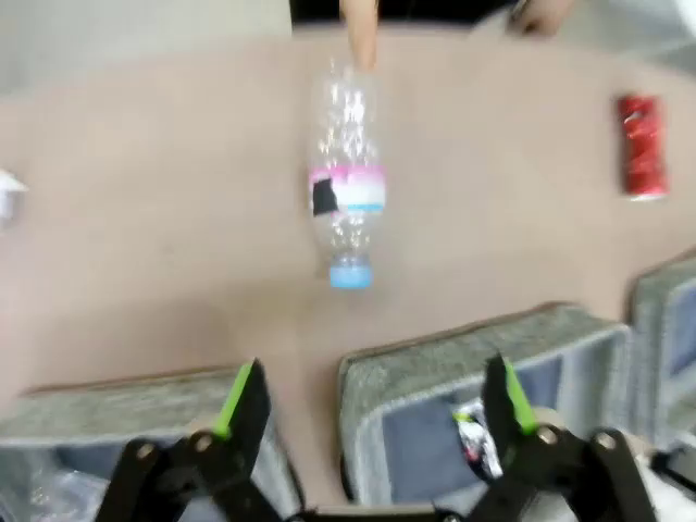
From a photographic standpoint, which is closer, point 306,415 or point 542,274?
point 306,415

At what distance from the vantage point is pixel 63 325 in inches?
11.08

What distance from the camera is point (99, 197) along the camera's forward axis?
27.6 cm

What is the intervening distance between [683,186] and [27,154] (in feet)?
2.501

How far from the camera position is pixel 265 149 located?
29.9 centimetres

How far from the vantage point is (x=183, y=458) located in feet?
0.296

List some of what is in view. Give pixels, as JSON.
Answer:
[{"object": "clear plastic bottle", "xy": [348, 208]}]

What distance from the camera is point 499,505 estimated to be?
73mm

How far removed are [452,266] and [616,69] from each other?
328 millimetres

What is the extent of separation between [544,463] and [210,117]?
31.0 centimetres

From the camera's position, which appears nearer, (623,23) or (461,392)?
(461,392)

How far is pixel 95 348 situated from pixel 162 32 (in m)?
1.153

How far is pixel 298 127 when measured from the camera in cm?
30.1

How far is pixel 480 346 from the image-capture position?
0.314 metres

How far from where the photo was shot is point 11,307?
267 millimetres

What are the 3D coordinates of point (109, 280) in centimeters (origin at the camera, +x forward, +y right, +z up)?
(28.6, -20.3, -1.0)

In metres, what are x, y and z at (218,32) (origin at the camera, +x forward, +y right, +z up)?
(1.036, -0.422, 0.740)

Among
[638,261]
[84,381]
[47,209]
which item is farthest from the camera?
[638,261]
